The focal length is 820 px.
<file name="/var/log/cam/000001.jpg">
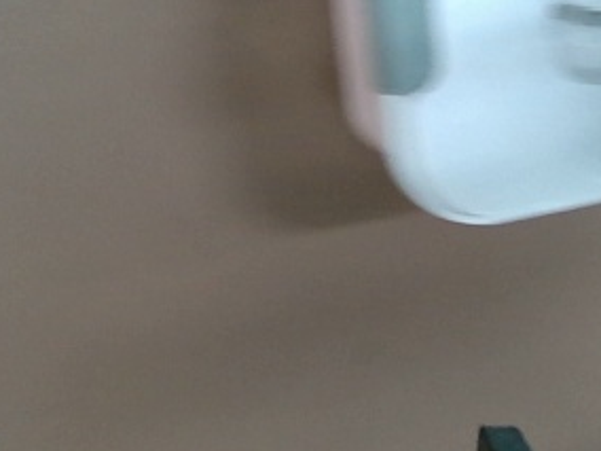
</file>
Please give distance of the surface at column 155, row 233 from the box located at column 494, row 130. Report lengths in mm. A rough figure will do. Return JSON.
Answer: {"result_mm": 250}
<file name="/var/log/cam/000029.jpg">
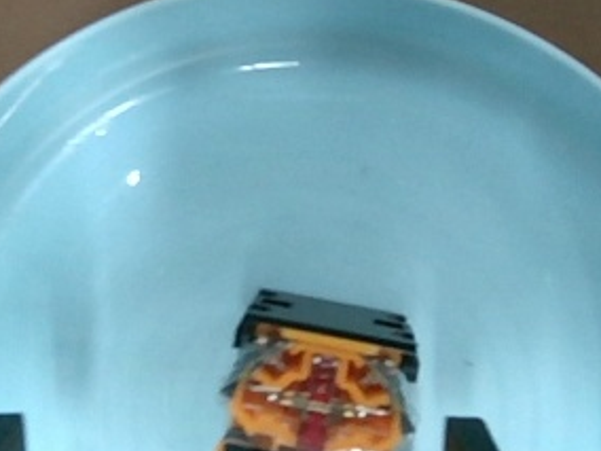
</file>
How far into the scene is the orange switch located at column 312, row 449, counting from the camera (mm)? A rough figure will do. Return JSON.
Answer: {"result_mm": 148}
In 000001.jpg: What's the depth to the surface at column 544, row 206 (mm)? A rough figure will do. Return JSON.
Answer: {"result_mm": 498}
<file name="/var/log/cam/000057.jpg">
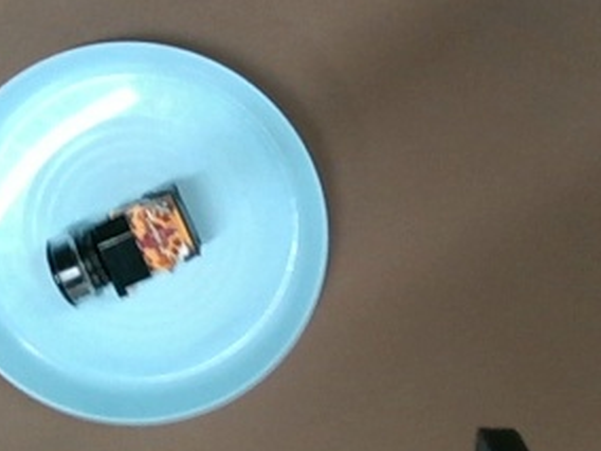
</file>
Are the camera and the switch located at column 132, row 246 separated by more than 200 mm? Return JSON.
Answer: {"result": true}
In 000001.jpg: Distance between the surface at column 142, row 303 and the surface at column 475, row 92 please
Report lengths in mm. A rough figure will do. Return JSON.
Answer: {"result_mm": 282}
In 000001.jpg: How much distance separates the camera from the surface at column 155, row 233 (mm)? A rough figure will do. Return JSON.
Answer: {"result_mm": 585}
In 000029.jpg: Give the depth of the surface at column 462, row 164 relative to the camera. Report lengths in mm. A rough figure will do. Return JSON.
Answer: {"result_mm": 171}
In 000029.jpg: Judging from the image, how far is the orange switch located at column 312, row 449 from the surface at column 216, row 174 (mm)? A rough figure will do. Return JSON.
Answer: {"result_mm": 60}
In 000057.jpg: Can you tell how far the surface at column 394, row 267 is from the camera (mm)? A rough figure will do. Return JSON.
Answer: {"result_mm": 423}
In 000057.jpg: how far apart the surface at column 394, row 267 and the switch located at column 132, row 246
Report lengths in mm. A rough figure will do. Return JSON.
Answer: {"result_mm": 134}
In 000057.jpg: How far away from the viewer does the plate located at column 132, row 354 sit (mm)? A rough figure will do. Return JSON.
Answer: {"result_mm": 417}
